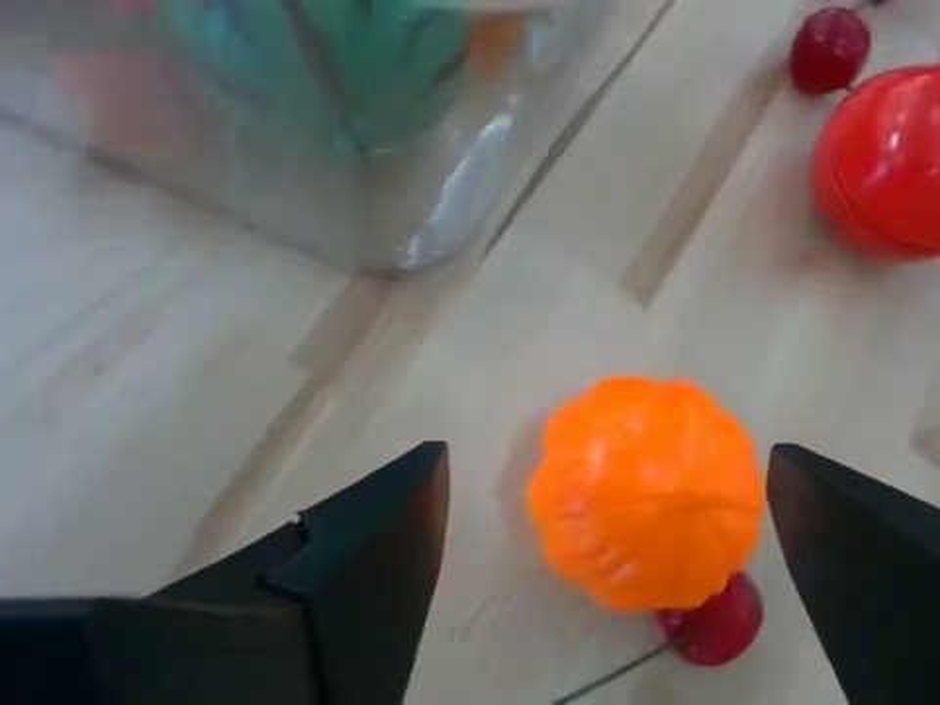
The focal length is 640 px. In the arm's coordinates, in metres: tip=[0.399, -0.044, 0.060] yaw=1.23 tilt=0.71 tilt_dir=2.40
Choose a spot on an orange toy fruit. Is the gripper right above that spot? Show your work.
Orange toy fruit: pixel (645, 488)
Spot straight below the gripper: (570, 482)
Offset right in the image: about 0.012 m
Offset up in the image: about -0.002 m
Image right, in the arm's axes = (cos(yaw), sin(yaw)) = (cos(1.23), sin(1.23)) = (0.334, 0.942)
Image up, in the arm's axes = (-sin(yaw), cos(yaw)) = (-0.942, 0.334)
Move = offset right * image right + offset up * image up = 0.012 * (0.334, 0.942) + (-0.002) * (-0.942, 0.334) = (0.006, 0.011) m
New position = tip + move = (0.399, -0.044) + (0.006, 0.011) = (0.405, -0.033) m
Length of the move = sqrt(0.006^2 + 0.011^2) = 0.013 m
Lined up (within 0.02 m)? 0.013 < 0.02, so yes
